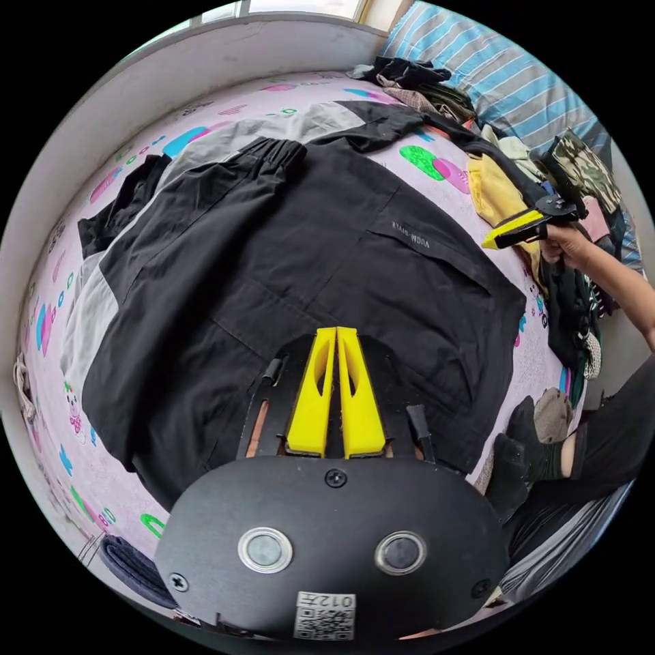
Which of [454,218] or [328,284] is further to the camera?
[454,218]

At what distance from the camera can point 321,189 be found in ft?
0.753

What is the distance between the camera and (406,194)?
24.5 centimetres

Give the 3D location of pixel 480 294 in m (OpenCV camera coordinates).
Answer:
(0.251, -0.062, 0.258)

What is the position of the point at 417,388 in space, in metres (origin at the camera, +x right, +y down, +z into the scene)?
(0.104, 0.068, 0.209)

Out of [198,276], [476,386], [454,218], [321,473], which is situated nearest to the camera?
[321,473]

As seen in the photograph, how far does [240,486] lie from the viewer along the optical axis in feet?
0.137

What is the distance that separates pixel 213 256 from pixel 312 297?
0.126 m

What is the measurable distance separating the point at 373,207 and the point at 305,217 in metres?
0.099

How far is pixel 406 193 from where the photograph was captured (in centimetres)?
24.5

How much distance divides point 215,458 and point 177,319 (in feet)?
0.530

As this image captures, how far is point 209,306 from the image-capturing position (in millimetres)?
192

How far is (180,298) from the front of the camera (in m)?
0.171

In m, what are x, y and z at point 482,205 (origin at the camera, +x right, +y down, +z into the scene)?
(0.355, -0.294, 0.298)

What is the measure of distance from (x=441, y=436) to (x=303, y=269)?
280 mm

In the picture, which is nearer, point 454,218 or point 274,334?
point 274,334

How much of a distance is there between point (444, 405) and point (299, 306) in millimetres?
221

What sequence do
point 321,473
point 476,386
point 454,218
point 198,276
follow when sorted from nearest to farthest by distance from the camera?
point 321,473, point 198,276, point 476,386, point 454,218

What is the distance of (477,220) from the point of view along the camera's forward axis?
30.3 cm

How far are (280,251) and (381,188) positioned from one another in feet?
0.617

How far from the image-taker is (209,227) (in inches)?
7.38

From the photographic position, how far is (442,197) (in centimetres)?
29.4
